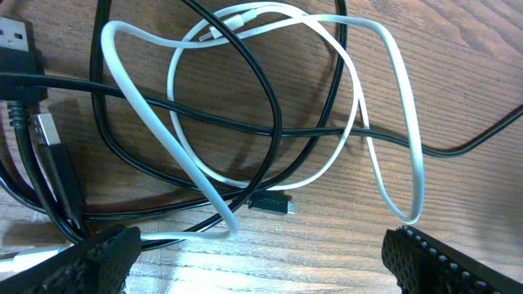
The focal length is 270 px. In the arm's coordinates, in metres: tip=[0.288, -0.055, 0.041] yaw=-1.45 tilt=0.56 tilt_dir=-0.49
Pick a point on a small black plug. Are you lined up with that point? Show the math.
Small black plug: pixel (270, 202)
Going straight down, the gripper lands at: (238, 217)
Gap right in the image ≈ 0.020 m
Gap up in the image ≈ 0.004 m
Image right, in the arm's axes = (cos(yaw), sin(yaw)) = (cos(-1.45), sin(-1.45)) = (0.121, -0.993)
Image up, in the arm's axes = (-sin(yaw), cos(yaw)) = (0.993, 0.121)
Move = gap right * image right + gap up * image up = 0.020 * (0.121, -0.993) + 0.004 * (0.993, 0.121) = (0.006, -0.019) m
New position = tip + move = (0.288, -0.055) + (0.006, -0.019) = (0.294, -0.074) m
Length of the move = sqrt(0.006^2 + (-0.019)^2) = 0.01992 m
Lined up (within 0.02 m)? 0.01992 < 0.02, so yes
